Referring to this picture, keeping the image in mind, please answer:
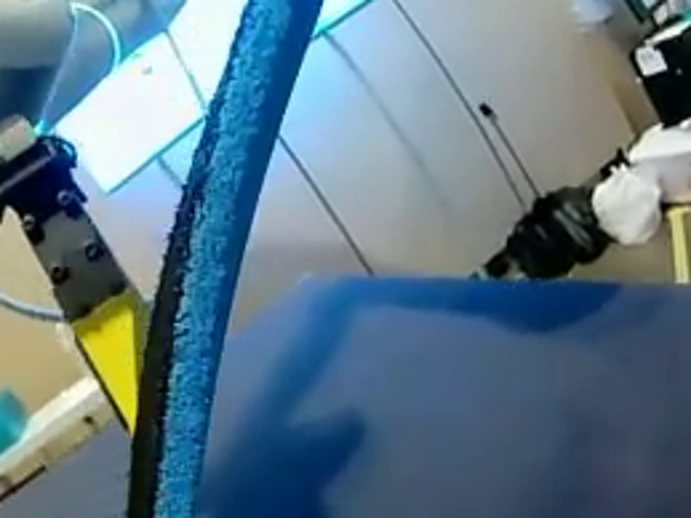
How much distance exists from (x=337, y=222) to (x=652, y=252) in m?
1.256

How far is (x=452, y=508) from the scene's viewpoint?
290 millimetres

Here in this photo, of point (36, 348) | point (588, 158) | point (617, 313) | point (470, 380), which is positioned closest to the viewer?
point (617, 313)

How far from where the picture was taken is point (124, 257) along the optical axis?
2039 millimetres

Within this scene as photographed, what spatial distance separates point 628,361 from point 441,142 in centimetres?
211.8

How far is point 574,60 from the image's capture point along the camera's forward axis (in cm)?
248.4

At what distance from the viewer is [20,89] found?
0.296 meters

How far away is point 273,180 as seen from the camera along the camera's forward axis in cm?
216.8

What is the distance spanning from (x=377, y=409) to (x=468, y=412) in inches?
3.74

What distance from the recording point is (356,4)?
1.540 meters

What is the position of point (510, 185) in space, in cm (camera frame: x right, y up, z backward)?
(75.1, 32.9, -244.0)

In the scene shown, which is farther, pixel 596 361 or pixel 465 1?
pixel 465 1

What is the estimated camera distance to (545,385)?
0.344m

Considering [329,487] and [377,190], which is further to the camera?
[377,190]

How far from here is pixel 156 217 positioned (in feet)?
6.706

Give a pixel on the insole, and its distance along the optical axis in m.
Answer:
(252, 148), 0.063 m

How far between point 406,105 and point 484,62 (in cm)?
44.8

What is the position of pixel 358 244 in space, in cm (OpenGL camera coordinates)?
(5.5, 5.9, -227.6)
